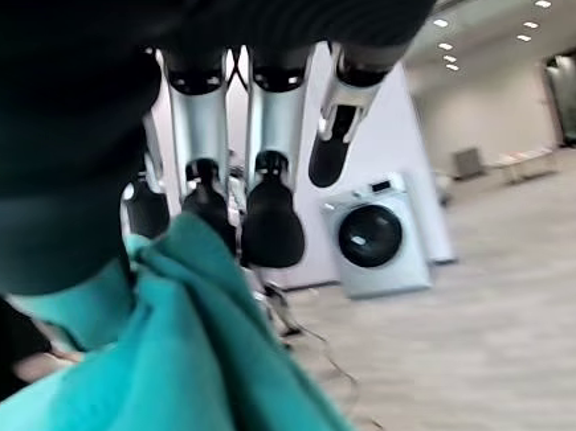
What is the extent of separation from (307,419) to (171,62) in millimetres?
89

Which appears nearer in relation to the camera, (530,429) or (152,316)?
(152,316)

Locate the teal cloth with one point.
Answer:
(179,427)

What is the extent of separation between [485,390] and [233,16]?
5.303 feet

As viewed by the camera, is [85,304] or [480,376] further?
[480,376]

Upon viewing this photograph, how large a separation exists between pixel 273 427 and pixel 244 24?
0.228 feet

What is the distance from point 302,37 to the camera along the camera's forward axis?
0.270 ft

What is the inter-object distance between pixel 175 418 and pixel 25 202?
1.53 inches

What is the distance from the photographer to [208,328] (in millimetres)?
77

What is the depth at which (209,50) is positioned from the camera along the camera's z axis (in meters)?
0.083

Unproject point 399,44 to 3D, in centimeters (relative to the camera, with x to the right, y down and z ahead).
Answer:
(2.3, -3.6, 9.4)

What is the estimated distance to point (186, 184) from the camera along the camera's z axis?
123mm

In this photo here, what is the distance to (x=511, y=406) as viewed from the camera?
1.332 metres

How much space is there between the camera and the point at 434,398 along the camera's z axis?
1451 millimetres

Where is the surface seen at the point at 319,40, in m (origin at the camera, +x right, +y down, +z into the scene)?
(0.006, -0.034, 0.085)

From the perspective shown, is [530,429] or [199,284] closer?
[199,284]

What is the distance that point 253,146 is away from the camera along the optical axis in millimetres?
127

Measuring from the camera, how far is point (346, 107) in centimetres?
13.5
